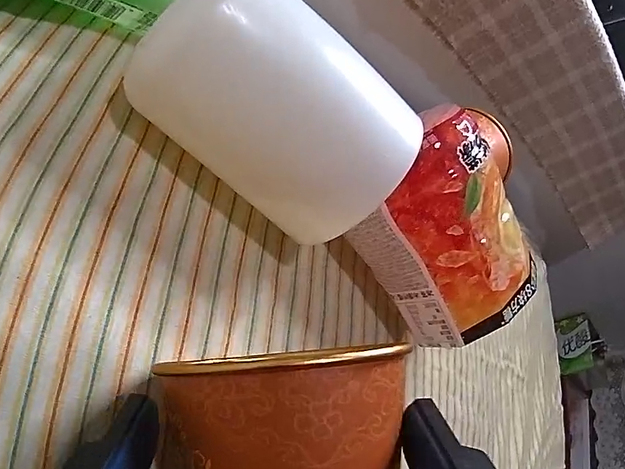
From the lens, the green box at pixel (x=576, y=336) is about 0.724 m away.
